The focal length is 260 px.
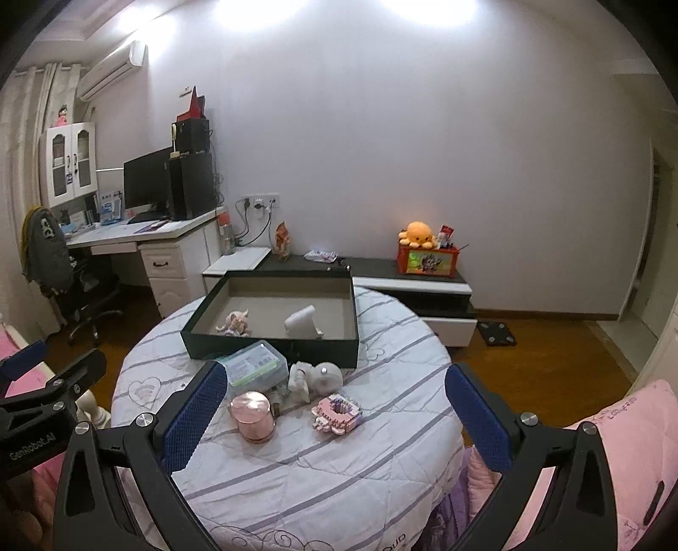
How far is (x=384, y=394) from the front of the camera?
1.097 feet

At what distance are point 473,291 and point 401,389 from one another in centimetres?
159.2

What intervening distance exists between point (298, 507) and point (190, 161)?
1530 millimetres

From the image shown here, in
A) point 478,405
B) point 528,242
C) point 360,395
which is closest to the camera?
point 478,405

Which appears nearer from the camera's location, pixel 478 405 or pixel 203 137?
pixel 478 405

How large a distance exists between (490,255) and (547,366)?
33.58 inches

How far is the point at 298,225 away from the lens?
1.570 metres

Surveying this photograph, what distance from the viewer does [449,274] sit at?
1.395 metres

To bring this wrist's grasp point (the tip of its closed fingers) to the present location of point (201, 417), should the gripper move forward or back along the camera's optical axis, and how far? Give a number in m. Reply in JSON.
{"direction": "back", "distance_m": 0.050}

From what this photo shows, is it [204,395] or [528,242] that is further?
[528,242]

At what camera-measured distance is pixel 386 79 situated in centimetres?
110.8

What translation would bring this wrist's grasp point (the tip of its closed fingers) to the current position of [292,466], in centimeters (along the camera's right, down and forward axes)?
(-4.7, 15.7, 10.9)

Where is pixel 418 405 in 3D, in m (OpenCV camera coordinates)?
(0.113, 0.153, 0.313)

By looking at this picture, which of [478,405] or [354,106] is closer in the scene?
[478,405]

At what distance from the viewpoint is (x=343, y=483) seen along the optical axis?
0.221 meters

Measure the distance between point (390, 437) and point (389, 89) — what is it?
1.597 metres

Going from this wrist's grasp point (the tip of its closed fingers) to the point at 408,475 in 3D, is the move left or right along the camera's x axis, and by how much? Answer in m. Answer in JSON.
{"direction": "right", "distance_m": 0.080}

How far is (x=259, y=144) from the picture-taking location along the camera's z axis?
134.8 cm

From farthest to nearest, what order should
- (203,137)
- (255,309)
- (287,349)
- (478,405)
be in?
(203,137), (255,309), (287,349), (478,405)

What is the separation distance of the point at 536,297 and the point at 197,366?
7.245 ft

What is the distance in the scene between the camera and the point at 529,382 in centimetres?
112.9

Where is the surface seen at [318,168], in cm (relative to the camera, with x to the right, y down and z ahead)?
(-8.9, -70.9, 139.9)

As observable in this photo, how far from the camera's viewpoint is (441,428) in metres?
0.277

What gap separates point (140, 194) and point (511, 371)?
265.1 centimetres

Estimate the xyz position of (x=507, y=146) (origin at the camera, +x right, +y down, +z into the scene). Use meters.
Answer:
(1.087, -0.902, 1.183)

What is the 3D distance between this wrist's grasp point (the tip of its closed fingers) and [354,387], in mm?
242

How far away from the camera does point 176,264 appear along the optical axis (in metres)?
1.163
